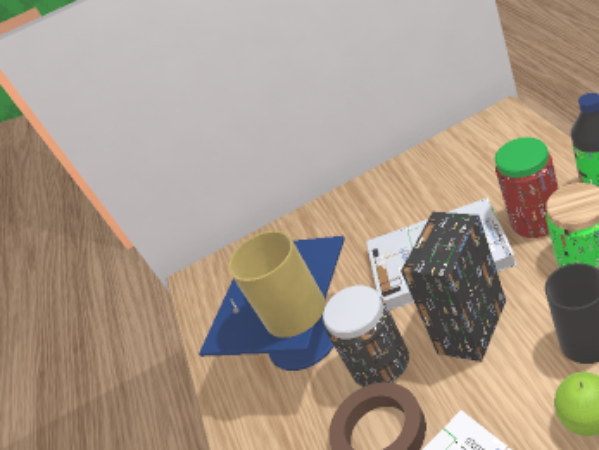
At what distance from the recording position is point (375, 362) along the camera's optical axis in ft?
2.93

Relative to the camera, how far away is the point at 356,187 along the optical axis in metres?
1.27

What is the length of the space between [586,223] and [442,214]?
18.1 centimetres

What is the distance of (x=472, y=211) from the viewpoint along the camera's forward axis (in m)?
1.07

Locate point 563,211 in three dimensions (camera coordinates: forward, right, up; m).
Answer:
(0.883, 0.338, 0.017)

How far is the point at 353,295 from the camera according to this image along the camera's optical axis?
900mm

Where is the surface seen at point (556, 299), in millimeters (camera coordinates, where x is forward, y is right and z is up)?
(836, 310, -90)

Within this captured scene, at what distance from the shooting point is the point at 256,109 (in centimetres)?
116.7

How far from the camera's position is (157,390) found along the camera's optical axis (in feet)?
6.85

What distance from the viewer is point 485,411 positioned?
2.756 ft

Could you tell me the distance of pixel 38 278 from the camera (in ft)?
9.04

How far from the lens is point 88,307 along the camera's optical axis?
8.212ft

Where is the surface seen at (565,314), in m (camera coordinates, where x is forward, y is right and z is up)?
(0.780, 0.299, -0.102)
